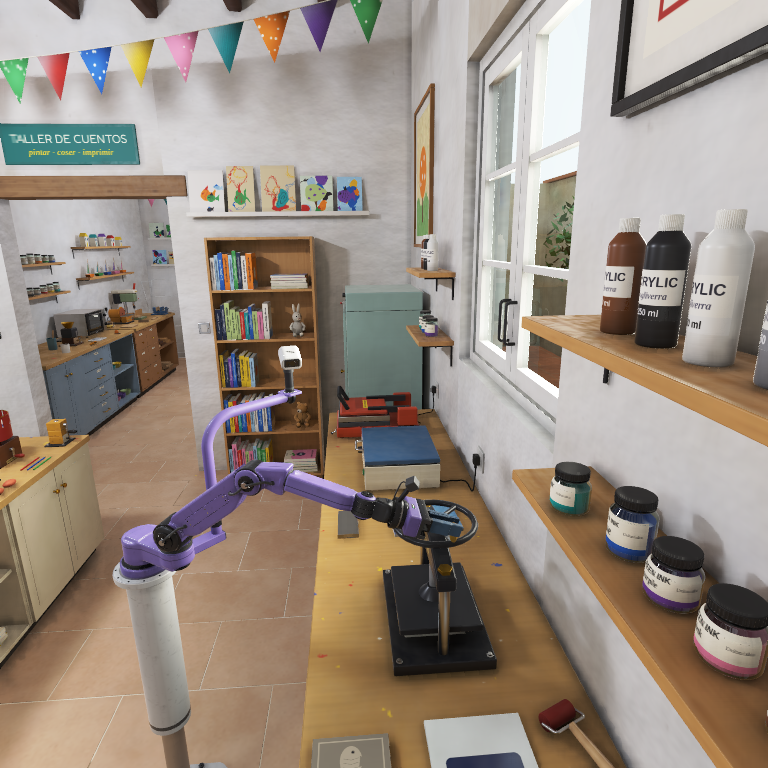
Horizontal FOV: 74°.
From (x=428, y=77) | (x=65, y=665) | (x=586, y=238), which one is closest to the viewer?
(x=586, y=238)

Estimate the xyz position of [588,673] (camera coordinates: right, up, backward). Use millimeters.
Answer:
(450, -637, -1125)

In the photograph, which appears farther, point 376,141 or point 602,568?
point 376,141

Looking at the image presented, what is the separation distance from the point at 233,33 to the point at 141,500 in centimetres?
306.5

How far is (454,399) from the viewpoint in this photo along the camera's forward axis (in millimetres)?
2467

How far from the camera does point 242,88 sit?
3.524 metres

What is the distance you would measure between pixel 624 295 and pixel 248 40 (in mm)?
3695

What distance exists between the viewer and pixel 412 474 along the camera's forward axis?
202.7 centimetres

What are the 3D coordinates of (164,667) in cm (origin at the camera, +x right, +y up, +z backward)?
(-61.1, -78.9, -142.4)

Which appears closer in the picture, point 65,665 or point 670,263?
point 670,263

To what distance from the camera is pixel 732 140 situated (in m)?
0.663

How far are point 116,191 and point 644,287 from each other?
12.824ft

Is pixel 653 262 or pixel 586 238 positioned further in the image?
pixel 586 238

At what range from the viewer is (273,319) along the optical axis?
395.0cm

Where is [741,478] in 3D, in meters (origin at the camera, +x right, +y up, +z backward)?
(0.465, -0.123, -0.665)

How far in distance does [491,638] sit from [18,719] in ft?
6.611

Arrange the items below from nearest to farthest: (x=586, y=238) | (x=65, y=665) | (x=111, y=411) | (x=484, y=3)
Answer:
(x=586, y=238)
(x=484, y=3)
(x=65, y=665)
(x=111, y=411)

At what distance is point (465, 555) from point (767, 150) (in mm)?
1317

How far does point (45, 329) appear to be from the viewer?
17.367ft

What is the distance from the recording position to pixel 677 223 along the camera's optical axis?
25.30 inches

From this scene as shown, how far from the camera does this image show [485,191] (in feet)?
6.708

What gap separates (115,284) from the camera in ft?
22.754

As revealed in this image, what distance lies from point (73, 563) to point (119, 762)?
123.9 centimetres
